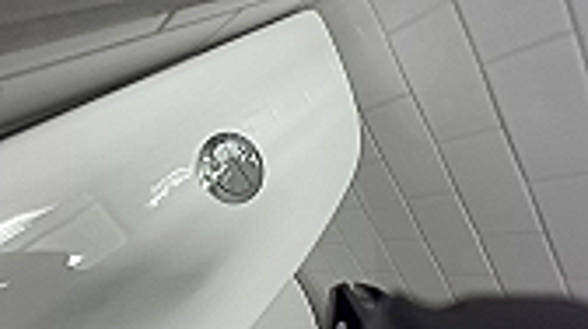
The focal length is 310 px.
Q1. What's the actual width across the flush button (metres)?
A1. around 0.058 m

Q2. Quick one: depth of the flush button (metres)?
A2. around 0.256 m

